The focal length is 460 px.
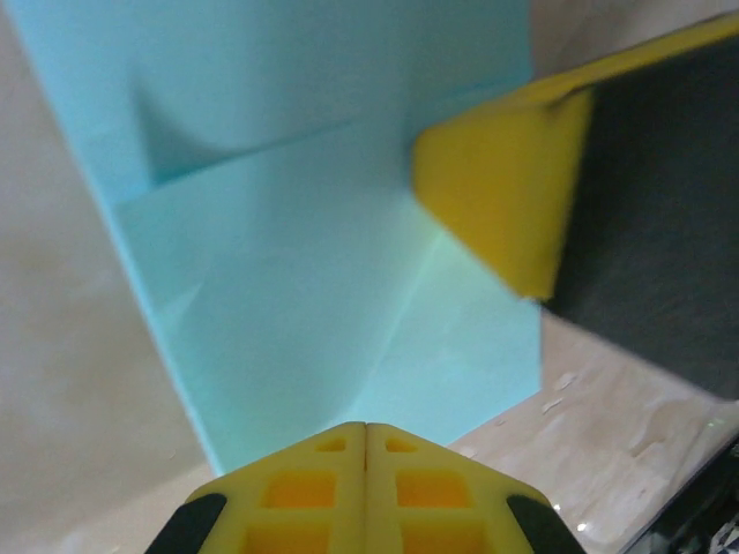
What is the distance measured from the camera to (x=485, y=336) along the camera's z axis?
0.422ft

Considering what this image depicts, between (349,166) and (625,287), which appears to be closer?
(625,287)

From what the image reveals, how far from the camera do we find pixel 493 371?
0.14 metres

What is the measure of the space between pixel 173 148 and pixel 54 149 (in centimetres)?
1.7

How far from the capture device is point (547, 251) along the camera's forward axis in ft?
0.23

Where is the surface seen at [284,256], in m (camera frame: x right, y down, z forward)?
(-0.015, -0.005, 0.091)

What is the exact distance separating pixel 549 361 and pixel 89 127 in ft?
0.47

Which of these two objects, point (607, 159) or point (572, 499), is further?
point (572, 499)

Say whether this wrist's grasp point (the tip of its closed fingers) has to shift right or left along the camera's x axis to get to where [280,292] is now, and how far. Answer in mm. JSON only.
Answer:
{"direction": "left", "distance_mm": 17}

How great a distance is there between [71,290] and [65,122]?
1.02 inches

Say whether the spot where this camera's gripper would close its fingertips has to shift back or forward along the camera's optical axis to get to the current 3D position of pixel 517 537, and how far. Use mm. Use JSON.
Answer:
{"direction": "back", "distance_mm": 39}

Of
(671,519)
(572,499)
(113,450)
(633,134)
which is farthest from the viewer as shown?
(671,519)

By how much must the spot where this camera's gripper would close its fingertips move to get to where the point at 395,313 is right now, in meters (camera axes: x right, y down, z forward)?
(0.007, -0.026, 0.016)

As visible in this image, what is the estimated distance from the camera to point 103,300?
76 mm

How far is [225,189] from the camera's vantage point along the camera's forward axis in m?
0.08

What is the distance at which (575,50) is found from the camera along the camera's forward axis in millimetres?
114

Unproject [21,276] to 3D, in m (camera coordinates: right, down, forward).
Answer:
(-0.052, -0.001, 0.069)

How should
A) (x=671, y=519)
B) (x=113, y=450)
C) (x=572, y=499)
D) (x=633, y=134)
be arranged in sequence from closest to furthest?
(x=633, y=134)
(x=113, y=450)
(x=572, y=499)
(x=671, y=519)

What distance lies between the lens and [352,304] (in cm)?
10.3

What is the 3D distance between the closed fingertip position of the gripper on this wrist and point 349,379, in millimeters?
19

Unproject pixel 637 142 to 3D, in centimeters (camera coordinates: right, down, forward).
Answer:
(3.7, -1.9, 6.1)

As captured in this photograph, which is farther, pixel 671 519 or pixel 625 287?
pixel 671 519

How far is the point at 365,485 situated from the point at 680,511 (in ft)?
0.96

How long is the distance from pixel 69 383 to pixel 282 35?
70 millimetres

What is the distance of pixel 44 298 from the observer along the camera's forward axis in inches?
2.81

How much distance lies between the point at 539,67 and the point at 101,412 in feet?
0.40

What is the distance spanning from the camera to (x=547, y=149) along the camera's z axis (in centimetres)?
6.6
